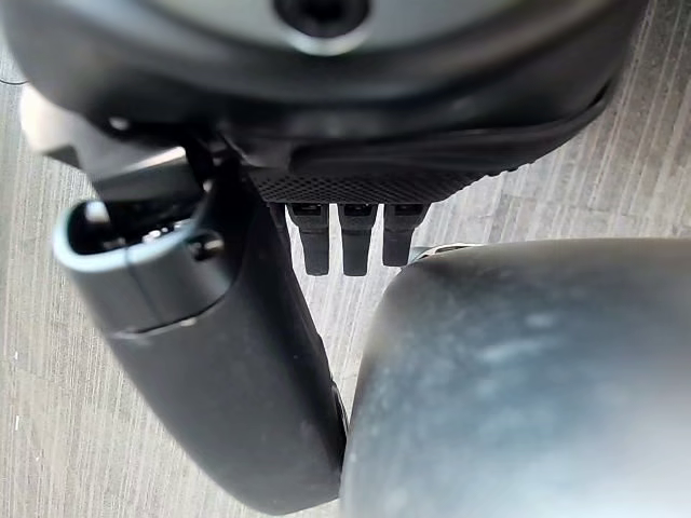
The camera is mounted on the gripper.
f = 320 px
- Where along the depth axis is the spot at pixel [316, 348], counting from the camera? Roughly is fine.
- Approx. 8 cm.
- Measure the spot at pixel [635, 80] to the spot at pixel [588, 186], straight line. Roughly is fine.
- Approx. 18 cm.
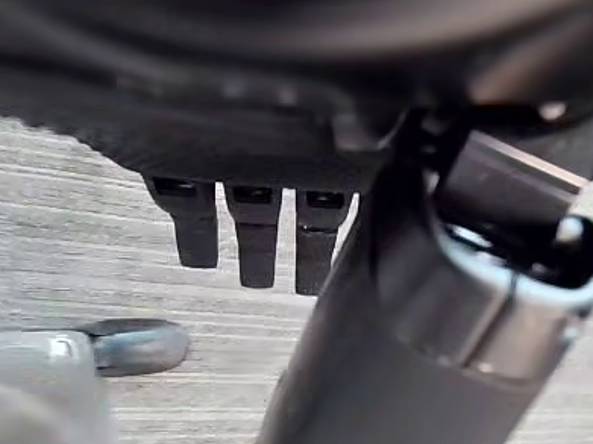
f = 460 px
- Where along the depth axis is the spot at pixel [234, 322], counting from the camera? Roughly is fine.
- Approx. 63 cm.
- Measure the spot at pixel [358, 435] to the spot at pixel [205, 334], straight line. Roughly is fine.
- Approx. 58 cm.
